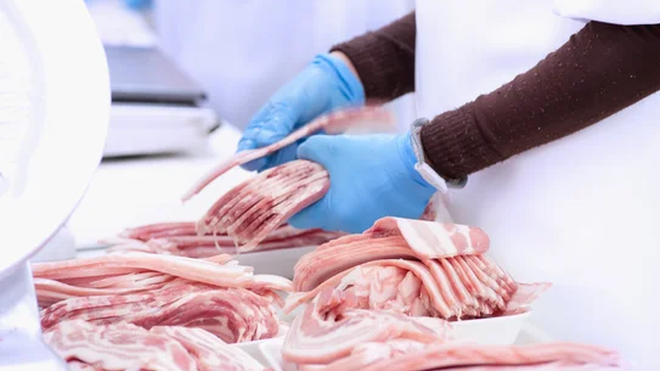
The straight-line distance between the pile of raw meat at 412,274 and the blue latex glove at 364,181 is 14.2 cm.
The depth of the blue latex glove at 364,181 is 103.2 cm.
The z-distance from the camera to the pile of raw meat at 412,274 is 91.4 cm.
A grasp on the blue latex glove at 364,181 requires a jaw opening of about 8.2 cm.
